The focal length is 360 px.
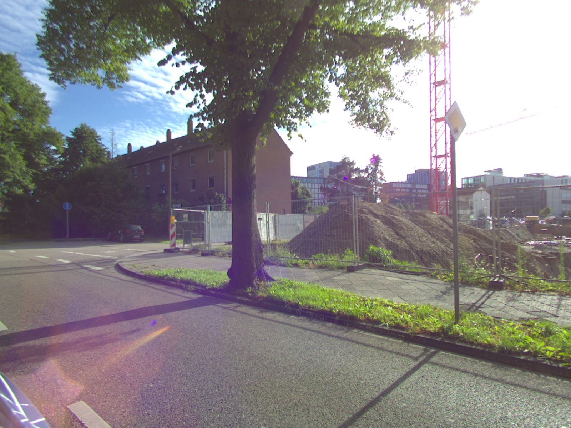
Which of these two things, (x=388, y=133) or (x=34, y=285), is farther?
(x=388, y=133)

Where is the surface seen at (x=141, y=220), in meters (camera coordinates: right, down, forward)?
(-13.45, 0.56, 33.56)

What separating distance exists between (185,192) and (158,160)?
24.2ft

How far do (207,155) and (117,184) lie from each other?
934cm

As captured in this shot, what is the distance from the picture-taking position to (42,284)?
8.60 m

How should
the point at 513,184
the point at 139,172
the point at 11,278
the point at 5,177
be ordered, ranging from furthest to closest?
the point at 139,172 > the point at 5,177 > the point at 11,278 > the point at 513,184

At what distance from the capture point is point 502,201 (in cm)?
736

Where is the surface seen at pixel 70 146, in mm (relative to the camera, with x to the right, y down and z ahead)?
(-23968, -7300, 40215)

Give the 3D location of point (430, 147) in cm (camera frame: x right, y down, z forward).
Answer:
(1816, -805, 4410)

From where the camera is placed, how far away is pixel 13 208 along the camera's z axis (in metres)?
55.2

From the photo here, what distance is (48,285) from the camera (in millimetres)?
8385

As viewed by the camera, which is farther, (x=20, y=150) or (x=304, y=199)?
(x=20, y=150)

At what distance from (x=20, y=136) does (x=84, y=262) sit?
2737 cm

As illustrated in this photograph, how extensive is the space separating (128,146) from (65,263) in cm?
5063

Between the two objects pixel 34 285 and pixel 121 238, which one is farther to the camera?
pixel 121 238

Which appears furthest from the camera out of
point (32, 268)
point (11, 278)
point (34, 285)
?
point (32, 268)

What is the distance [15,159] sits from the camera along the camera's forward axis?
31696 mm

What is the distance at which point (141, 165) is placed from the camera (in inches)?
1853

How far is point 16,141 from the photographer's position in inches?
1298

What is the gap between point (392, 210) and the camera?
18.4 meters

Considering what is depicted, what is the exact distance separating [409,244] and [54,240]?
2809 centimetres

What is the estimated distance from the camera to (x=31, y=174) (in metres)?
35.0

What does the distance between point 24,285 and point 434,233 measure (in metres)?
15.9
